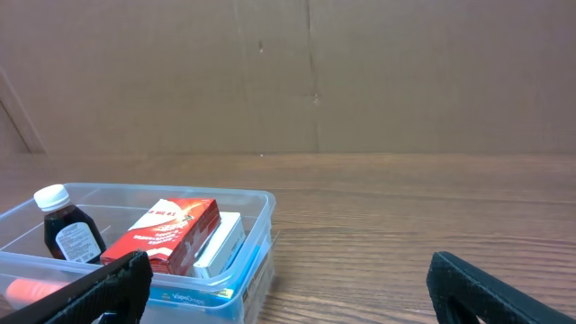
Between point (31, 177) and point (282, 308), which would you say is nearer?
point (282, 308)

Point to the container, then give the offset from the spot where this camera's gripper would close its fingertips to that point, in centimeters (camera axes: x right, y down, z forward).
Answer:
(256, 229), offset (-2.5, 2.7, 16.6)

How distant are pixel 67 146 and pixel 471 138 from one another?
1.017 metres

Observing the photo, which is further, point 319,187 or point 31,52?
point 31,52

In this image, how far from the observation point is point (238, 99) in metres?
0.637

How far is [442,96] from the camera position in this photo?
1.758 feet

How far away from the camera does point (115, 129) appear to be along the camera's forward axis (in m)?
0.756

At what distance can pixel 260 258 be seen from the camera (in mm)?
273

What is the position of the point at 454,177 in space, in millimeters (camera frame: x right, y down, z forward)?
(286, 29, 492)

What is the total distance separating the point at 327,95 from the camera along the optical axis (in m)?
0.588

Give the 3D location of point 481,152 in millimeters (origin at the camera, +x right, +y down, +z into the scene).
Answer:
(378, -16, 560)

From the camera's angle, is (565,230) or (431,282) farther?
(565,230)

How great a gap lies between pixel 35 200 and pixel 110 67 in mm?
444

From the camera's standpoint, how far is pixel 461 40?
1.616 feet

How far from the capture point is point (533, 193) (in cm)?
42.9

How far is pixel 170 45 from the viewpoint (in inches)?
24.43

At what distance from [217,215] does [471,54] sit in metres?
0.497

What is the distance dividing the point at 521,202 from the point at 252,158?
481 mm
